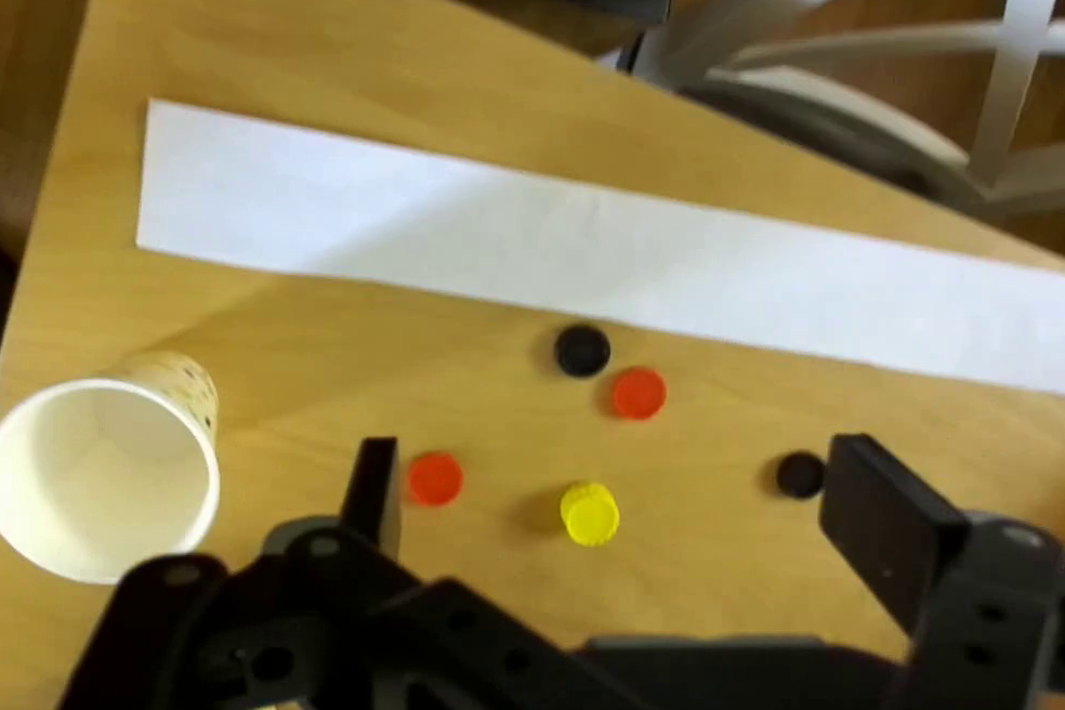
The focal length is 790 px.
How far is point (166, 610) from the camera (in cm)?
10.0
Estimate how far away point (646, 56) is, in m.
0.790
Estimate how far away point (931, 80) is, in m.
0.901
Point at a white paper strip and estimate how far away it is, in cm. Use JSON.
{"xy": [276, 197], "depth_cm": 41.2}
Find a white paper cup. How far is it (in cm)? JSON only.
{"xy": [99, 465], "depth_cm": 40.0}
